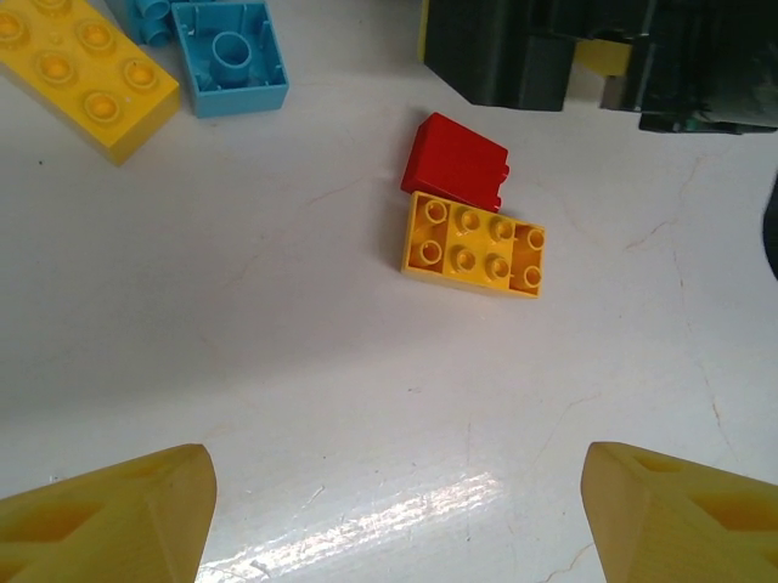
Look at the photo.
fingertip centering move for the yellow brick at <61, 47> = left: 10 cm, up: 8 cm
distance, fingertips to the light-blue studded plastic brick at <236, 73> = 14 cm
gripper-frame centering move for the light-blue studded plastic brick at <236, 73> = left: 5 cm, up: 7 cm
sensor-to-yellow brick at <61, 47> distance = 14 cm
